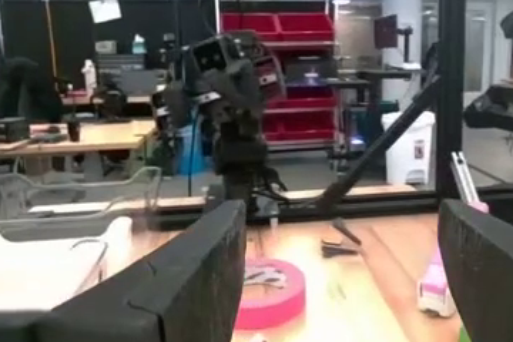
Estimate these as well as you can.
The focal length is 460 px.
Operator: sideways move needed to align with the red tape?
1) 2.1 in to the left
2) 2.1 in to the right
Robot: 1) 2.1 in to the left
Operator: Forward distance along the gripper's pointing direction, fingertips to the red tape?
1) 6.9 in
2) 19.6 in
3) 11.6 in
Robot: 3) 11.6 in
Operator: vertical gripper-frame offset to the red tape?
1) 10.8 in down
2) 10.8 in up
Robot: 1) 10.8 in down
